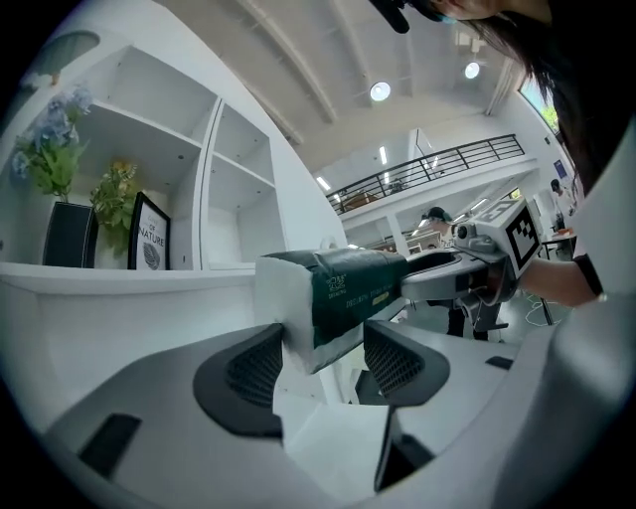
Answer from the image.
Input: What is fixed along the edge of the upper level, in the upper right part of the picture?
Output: It is a dark railing with horizontal bars.
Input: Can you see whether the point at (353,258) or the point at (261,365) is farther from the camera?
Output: The point at (353,258).
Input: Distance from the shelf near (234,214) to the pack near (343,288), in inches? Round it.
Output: 26 inches.
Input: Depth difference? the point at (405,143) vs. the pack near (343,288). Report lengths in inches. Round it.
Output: 155 inches.
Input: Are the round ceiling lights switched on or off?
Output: Switched on
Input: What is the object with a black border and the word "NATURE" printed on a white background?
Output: It is a framed print.
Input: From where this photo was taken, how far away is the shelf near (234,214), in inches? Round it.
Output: 24 inches.
